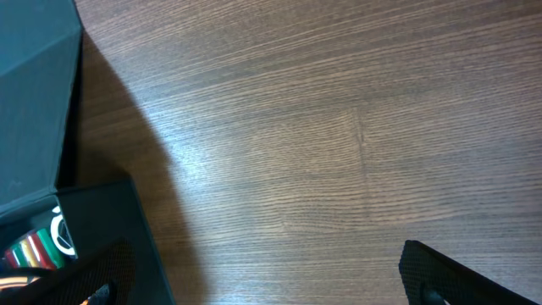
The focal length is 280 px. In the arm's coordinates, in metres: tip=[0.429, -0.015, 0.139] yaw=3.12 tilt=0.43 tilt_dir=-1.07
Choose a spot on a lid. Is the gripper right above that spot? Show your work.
Lid: at (40, 24)
Going straight down, the gripper lands at: (306, 181)
Error right in the image ≈ -0.293 m
Error up in the image ≈ 0.159 m
Image right, in the arm's axes = (cos(yaw), sin(yaw)) = (cos(3.12), sin(3.12)) = (-1.000, 0.022)
Image up, in the arm's axes = (-sin(yaw), cos(yaw)) = (-0.022, -1.000)
Move = error right × image right + error up × image up = -0.293 × (-1.000, 0.022) + 0.159 × (-0.022, -1.000) = (0.290, -0.165) m
Target = tip + move = (0.429, -0.015) + (0.290, -0.165) = (0.719, -0.180) m
Distance to move = √(0.290² + (-0.165)²) = 0.334 m
Lined up (within 0.02 m)? 0.334 ≥ 0.02, so no
